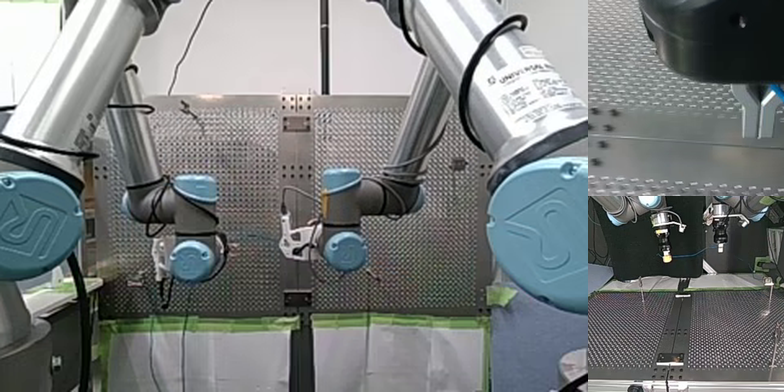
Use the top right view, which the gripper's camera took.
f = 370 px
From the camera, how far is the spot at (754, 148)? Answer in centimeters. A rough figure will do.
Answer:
Around 53 cm
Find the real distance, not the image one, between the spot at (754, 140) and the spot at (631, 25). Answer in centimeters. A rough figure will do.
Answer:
Around 35 cm
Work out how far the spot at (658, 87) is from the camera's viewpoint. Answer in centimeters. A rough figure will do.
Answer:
Around 62 cm
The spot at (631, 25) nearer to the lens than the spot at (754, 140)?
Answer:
No
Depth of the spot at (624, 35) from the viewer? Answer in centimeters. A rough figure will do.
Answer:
Around 72 cm
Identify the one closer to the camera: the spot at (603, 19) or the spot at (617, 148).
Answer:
The spot at (617, 148)
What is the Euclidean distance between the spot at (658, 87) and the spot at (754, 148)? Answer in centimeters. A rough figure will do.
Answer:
Around 19 cm
